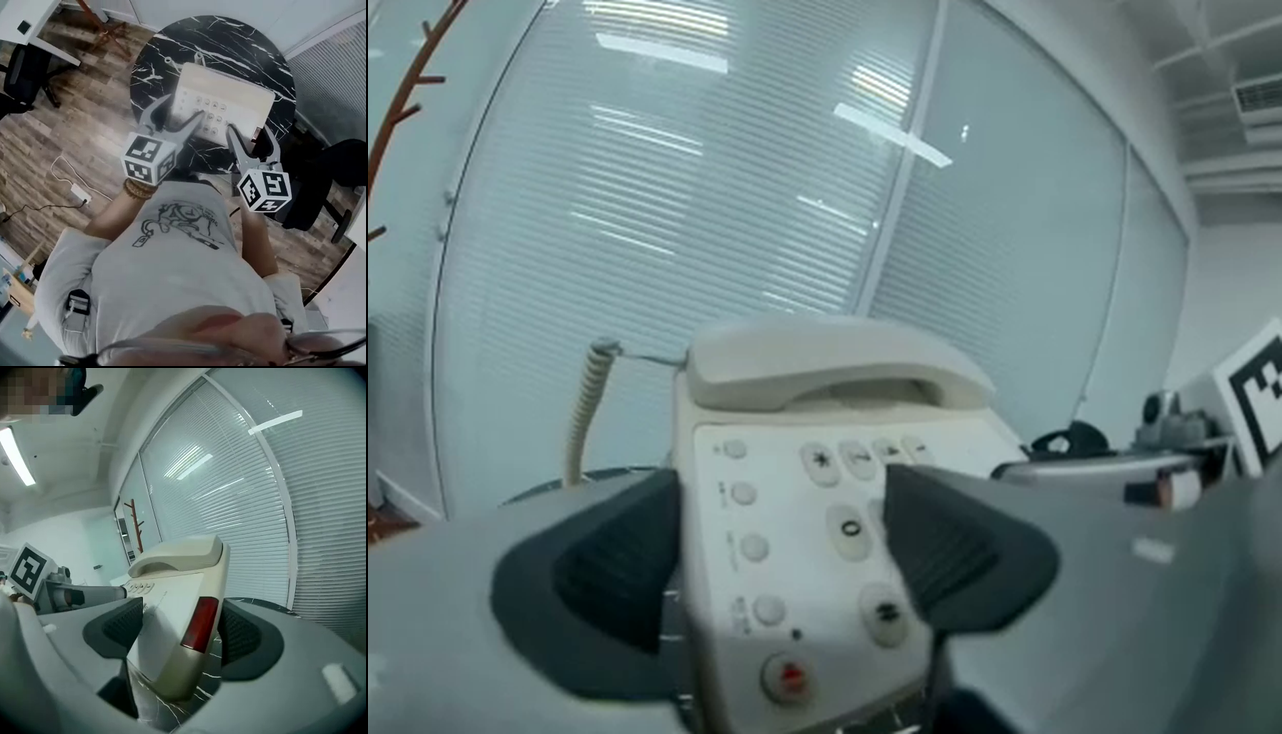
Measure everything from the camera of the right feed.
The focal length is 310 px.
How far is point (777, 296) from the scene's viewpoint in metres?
0.711

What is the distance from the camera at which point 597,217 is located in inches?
20.60

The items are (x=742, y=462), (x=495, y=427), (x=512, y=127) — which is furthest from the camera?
(x=495, y=427)

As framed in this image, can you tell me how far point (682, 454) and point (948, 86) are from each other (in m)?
1.091

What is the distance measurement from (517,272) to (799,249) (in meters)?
0.702

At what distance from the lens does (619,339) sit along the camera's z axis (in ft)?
2.028

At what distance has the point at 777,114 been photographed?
0.582 meters

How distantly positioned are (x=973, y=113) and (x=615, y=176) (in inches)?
39.47

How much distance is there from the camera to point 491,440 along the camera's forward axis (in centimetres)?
56.2

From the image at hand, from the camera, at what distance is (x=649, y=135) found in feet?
1.661

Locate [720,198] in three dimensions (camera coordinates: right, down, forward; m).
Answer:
(-0.228, -0.377, 0.604)

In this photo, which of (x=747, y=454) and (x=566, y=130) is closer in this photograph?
(x=747, y=454)

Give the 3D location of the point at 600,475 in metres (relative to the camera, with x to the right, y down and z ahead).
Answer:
(-0.473, 0.254, 0.559)

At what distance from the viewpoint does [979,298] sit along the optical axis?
88.0cm

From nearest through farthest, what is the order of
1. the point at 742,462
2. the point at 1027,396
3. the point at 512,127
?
the point at 742,462 < the point at 512,127 < the point at 1027,396

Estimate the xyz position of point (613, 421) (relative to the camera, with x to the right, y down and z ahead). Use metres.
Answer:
(-0.517, 0.152, 0.661)

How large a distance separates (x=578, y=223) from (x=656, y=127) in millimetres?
292

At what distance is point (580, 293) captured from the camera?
1.833ft

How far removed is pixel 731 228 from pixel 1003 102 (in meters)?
0.959

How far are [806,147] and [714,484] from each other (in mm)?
771

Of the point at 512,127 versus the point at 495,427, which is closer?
the point at 512,127

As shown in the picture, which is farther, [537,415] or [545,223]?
[537,415]

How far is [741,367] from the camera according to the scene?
0.108m
